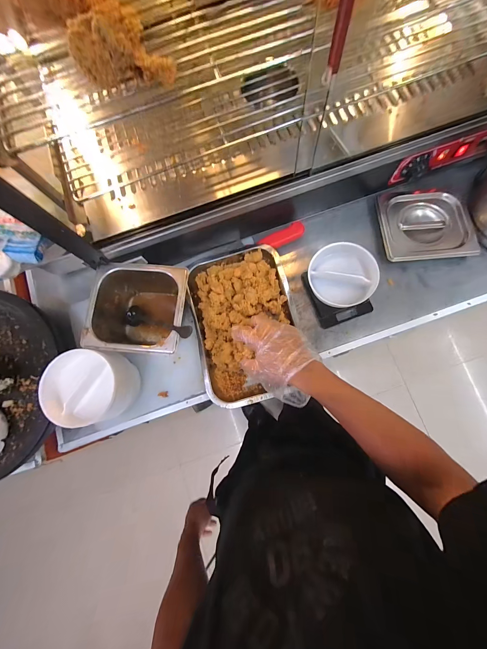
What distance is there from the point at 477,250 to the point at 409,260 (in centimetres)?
11.8

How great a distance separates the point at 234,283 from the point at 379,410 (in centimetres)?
34.1

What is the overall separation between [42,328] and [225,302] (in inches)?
13.95

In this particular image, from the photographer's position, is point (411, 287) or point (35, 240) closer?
point (35, 240)

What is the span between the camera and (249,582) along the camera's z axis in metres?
0.229

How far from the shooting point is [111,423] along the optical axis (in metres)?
0.524

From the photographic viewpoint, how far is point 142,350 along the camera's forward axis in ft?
1.479

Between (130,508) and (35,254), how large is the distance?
6.984 feet

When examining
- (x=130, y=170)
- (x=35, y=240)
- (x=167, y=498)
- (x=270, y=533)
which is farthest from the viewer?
(x=167, y=498)

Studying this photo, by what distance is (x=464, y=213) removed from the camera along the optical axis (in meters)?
0.526

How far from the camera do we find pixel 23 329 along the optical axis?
527 millimetres

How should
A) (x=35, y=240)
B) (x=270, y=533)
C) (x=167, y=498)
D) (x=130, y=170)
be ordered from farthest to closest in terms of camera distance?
(x=167, y=498)
(x=130, y=170)
(x=35, y=240)
(x=270, y=533)

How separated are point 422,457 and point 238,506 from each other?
24.5cm

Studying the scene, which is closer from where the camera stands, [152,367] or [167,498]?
[152,367]

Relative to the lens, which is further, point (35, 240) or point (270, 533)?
point (35, 240)

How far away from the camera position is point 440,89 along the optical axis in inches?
19.24

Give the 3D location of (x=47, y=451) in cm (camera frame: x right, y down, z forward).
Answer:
(-40.9, 26.6, 54.3)

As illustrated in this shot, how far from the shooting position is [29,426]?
0.491 meters

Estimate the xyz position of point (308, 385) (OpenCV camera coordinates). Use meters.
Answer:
(0.095, 0.089, 0.374)

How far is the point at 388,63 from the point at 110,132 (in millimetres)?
563

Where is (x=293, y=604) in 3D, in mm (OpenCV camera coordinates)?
(39, 219, 198)

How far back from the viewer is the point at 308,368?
38.2 centimetres

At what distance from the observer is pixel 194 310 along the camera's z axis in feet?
1.721
